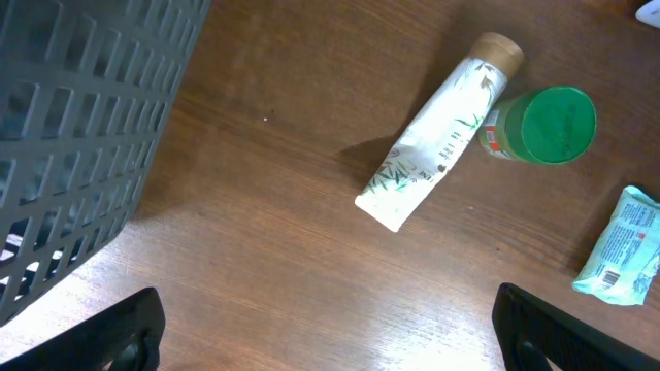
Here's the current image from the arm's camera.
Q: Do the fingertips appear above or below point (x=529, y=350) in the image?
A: above
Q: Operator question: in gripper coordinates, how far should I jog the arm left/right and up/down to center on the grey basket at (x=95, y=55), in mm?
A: 125 millimeters to the left, 57 millimeters up
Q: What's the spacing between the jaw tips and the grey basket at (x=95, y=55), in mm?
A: about 182 millimeters
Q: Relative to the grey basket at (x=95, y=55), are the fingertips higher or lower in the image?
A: lower
